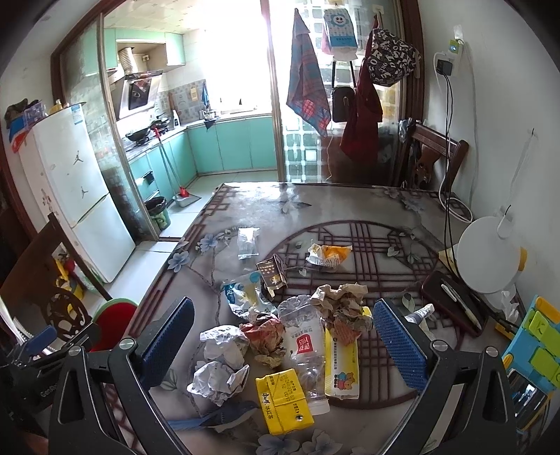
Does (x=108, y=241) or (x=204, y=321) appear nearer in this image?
(x=204, y=321)

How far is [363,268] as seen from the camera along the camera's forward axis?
408 millimetres

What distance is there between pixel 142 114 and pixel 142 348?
3.15m

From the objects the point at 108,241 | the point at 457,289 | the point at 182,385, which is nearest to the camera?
the point at 182,385

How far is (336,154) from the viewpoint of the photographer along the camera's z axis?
107.7cm

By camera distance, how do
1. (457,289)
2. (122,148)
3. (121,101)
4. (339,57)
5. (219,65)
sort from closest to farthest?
(457,289)
(339,57)
(122,148)
(121,101)
(219,65)

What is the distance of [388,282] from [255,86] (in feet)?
9.79

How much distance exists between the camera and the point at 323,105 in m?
0.91

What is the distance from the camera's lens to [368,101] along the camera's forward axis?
77.2 centimetres

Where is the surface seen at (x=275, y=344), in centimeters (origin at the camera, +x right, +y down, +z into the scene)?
(-0.7, 14.7, 26.7)

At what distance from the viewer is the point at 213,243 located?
50.7cm

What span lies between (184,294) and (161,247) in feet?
5.14

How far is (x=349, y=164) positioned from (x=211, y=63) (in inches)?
107.67

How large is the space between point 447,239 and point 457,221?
117 millimetres

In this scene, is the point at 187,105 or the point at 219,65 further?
the point at 187,105

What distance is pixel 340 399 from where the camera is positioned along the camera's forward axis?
0.23m

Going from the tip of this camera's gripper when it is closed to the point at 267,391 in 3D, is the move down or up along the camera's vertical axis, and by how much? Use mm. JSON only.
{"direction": "down", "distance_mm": 93}

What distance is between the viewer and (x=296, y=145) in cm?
113.5

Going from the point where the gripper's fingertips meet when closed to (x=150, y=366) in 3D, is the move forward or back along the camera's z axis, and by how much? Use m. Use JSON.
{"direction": "back", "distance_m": 0.067}

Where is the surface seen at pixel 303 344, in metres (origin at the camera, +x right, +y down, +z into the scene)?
(0.029, 0.136, 0.245)

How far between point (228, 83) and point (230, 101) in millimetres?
287

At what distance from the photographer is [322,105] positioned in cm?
90.6

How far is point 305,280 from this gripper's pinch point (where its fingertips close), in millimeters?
279

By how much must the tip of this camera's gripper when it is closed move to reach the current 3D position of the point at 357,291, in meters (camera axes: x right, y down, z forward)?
(0.087, 0.027, 0.101)

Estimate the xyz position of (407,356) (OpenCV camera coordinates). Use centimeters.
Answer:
(5.2, 5.0, 6.8)

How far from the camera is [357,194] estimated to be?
2.079 feet

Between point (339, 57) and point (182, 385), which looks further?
point (339, 57)
